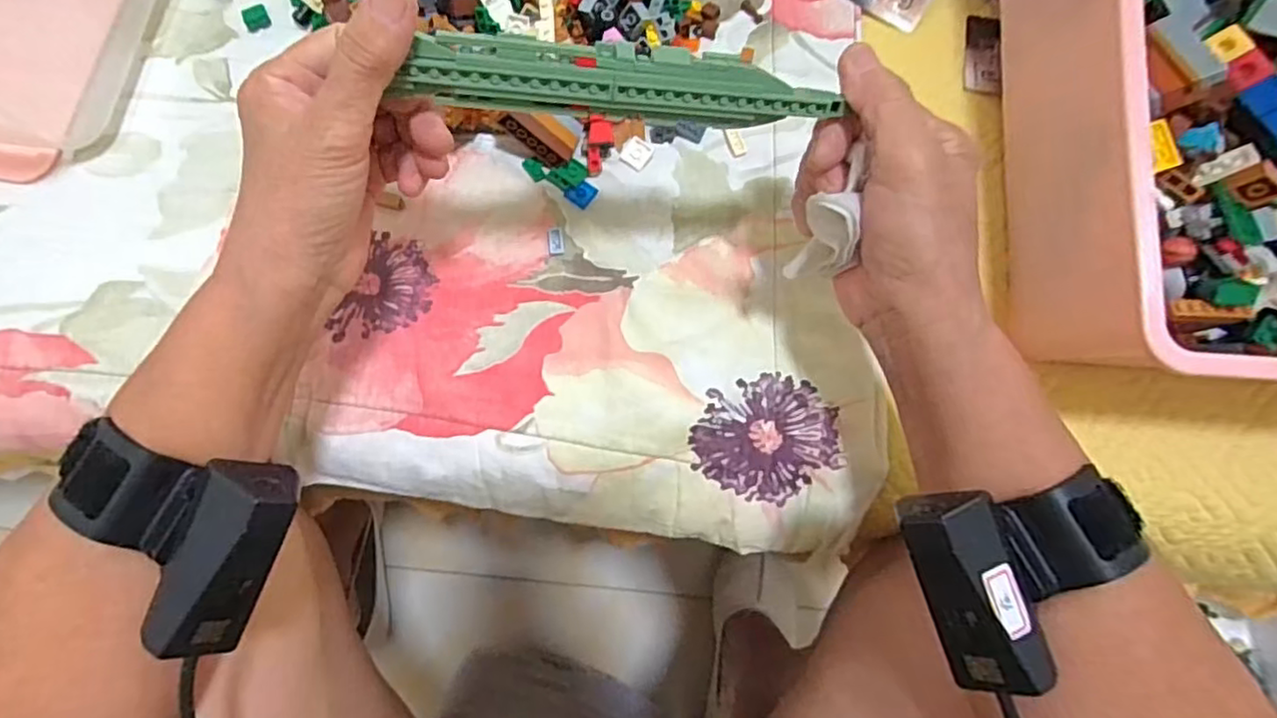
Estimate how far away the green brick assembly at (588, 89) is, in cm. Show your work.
Opposite edges: (403, 65), (844, 100)
Real span ≈ 18.5 cm
Apparent span = √((844 - 403)² + (100 - 65)²) = 442 px
Focal length ≈ 660 px
Distance from the camera = focal length · real span / apparent span = 660 · 18.5 / 442 = 27.6 cm
